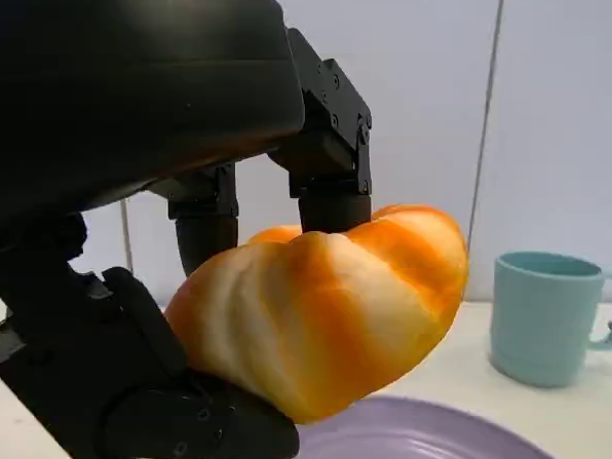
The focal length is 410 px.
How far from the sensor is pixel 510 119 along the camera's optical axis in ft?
1.372

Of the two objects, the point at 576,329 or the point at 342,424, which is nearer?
the point at 342,424

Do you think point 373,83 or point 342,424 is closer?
point 342,424

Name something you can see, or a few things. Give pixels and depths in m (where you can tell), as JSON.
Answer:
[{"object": "bread", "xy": [326, 308]}, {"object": "plate", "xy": [438, 452], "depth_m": 0.240}]

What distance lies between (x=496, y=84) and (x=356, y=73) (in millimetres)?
142

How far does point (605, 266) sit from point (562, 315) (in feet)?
0.792

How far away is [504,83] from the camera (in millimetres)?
407

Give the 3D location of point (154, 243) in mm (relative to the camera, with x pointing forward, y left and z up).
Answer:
(479, 179, -17)

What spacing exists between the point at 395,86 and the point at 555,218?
0.238 m

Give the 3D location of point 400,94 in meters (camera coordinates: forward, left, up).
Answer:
(0.413, -0.097, 0.138)

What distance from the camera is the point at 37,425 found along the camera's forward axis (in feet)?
0.908

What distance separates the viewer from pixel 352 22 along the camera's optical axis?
1.287 ft

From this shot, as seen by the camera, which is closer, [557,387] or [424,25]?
[557,387]

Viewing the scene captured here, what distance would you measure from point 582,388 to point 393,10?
0.376 meters

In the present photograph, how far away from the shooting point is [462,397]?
312 millimetres

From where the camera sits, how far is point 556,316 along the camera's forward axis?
11.95 inches

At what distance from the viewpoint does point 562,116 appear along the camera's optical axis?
416 mm

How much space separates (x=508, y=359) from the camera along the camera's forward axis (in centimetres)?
33.4
